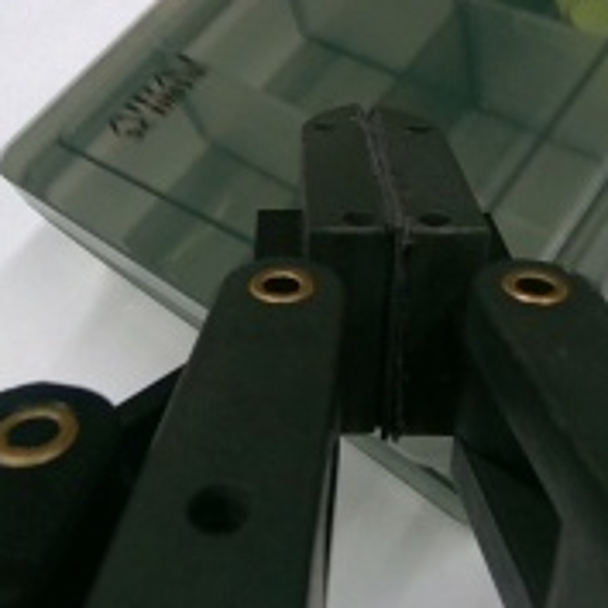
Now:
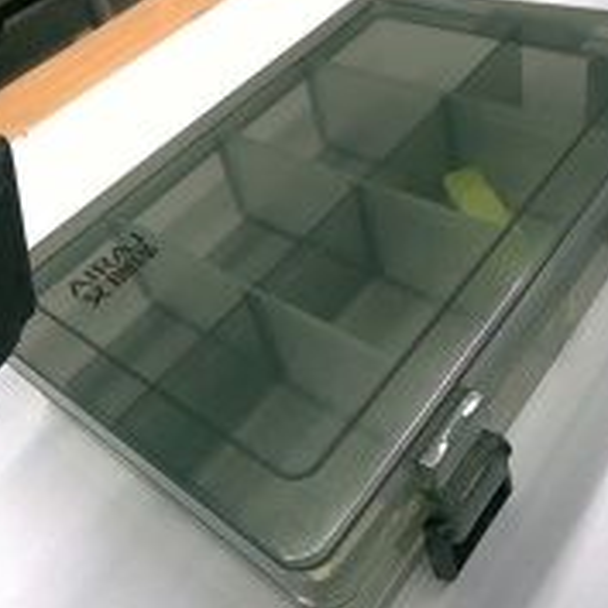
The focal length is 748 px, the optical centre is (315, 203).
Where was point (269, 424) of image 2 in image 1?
hidden
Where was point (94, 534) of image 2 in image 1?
hidden
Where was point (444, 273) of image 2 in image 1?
[564, 105]
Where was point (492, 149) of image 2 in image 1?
out of view
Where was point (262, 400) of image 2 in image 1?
hidden
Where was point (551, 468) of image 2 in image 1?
out of view
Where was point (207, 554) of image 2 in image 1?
hidden
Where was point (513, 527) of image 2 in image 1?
out of view
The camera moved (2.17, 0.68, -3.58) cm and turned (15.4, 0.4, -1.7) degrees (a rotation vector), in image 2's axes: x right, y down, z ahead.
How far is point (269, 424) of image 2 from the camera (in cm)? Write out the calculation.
In image 1: hidden, so can't triangulate
Estimated depth: about 15.5 cm
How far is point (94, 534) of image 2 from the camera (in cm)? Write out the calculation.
In image 1: hidden, so can't triangulate
Estimated depth: about 19.9 cm
